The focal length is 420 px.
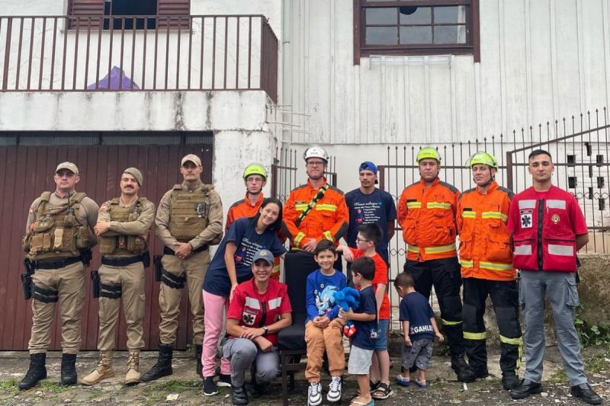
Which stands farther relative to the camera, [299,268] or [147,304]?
[147,304]

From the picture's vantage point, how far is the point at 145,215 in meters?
4.48

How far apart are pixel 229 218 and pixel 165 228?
0.69 meters

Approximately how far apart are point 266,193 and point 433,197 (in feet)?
6.62

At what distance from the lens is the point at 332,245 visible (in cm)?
377

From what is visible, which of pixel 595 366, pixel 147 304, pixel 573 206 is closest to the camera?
pixel 573 206

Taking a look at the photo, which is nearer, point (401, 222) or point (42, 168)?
point (401, 222)

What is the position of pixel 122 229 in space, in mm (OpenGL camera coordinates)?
(-1849, -270, -4285)

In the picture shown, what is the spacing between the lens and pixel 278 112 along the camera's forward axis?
664 cm

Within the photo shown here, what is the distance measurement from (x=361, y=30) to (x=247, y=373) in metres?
5.87

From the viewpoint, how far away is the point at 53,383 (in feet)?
14.4

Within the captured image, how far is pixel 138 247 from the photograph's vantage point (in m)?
4.48

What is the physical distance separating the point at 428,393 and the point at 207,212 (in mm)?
2860

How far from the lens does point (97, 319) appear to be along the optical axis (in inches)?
216

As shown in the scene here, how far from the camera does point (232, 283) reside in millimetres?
4035

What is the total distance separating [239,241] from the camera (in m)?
4.15

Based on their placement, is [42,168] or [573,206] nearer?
[573,206]

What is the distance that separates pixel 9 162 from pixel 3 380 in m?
2.83

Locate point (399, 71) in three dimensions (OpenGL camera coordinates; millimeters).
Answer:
(1626, 2260, -7250)

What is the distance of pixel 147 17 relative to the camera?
5.75 metres

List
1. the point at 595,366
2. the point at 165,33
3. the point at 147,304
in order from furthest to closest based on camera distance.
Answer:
the point at 165,33 > the point at 147,304 > the point at 595,366

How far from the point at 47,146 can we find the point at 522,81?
24.2 feet

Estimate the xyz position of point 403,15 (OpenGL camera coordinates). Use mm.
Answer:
(1752, 3327, -7508)
